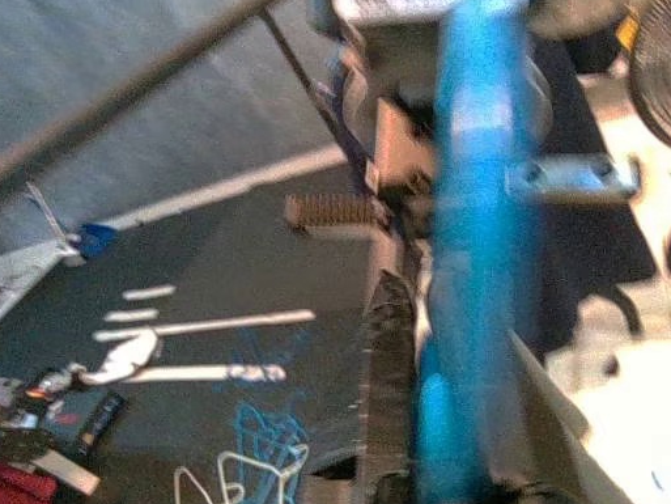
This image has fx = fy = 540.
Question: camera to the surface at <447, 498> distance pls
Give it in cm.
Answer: 6.3 cm.

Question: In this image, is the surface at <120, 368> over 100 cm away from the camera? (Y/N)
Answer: Y.

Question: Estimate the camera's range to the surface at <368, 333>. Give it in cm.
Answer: 8.0 cm.

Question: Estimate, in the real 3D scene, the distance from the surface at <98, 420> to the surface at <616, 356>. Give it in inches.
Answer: 54.3 in.

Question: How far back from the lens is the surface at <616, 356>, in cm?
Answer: 107.6 cm.

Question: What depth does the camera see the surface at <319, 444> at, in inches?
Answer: 2.7 in.

